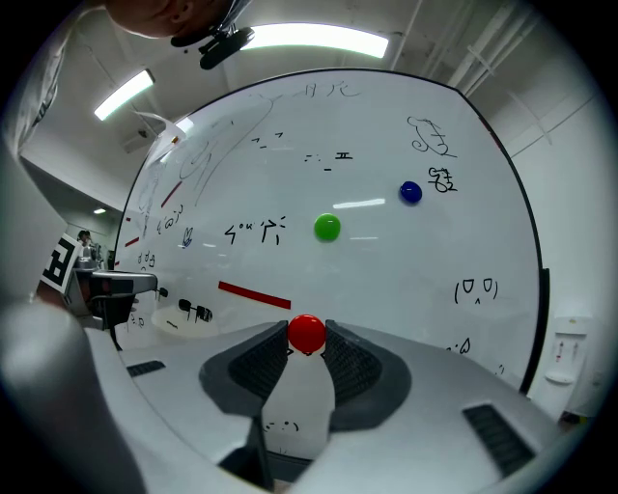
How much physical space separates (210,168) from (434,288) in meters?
0.397

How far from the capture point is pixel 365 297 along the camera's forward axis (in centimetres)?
14.6

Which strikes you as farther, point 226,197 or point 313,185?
point 226,197

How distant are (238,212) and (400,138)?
0.274 m

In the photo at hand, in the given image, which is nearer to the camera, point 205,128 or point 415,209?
point 415,209

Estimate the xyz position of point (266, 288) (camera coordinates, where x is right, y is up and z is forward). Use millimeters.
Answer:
(-51, -49, 166)

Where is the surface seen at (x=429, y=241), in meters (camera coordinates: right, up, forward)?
(0.142, 0.008, 0.144)

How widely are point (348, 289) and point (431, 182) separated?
0.604 feet

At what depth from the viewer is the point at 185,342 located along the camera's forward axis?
6.68 inches

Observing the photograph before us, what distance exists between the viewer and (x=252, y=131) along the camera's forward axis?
0.752 ft

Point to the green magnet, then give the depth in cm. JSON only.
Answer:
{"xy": [328, 227], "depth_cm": 15.9}

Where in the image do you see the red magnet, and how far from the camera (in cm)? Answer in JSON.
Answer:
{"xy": [306, 334], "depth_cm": 10.4}

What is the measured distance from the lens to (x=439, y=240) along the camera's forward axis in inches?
5.55

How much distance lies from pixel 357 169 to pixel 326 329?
0.190 meters

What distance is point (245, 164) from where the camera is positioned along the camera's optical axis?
0.211 metres

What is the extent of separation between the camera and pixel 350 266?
0.155 m

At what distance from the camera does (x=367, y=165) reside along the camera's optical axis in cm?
17.5

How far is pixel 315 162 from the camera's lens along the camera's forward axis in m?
0.188

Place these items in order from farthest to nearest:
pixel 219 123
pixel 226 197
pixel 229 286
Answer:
pixel 219 123
pixel 226 197
pixel 229 286
